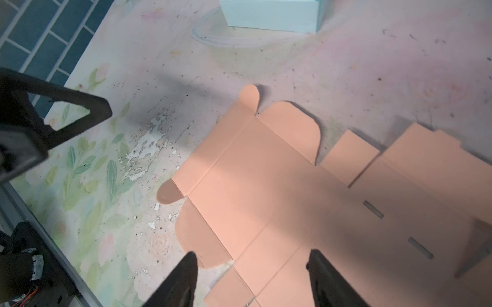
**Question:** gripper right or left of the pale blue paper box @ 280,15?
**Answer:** left

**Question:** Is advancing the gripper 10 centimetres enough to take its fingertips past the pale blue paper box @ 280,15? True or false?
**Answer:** false

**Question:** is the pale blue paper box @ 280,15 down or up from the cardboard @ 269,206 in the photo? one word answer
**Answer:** up

